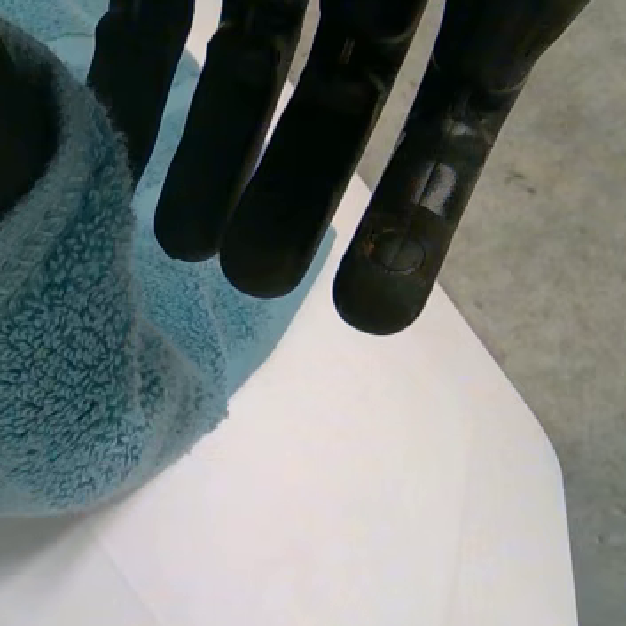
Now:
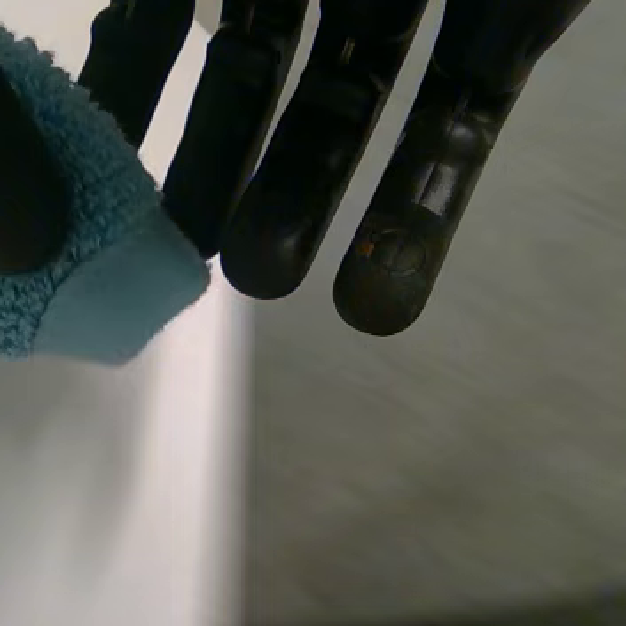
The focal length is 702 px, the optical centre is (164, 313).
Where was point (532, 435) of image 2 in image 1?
out of view
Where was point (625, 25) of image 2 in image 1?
out of view
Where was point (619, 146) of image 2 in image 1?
out of view
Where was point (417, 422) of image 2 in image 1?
out of view
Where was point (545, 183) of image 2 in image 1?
out of view
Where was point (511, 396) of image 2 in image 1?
out of view
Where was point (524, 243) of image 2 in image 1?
out of view
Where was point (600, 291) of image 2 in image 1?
out of view
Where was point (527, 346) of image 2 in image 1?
out of view
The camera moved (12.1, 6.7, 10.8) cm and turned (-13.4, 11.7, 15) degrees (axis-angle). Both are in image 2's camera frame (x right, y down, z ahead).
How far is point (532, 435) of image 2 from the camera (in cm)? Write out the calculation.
In image 1: out of view, so can't triangulate
Depth ≈ 68.6 cm
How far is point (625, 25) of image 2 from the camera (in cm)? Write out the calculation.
In image 1: out of view, so can't triangulate
Depth ≈ 52.8 cm
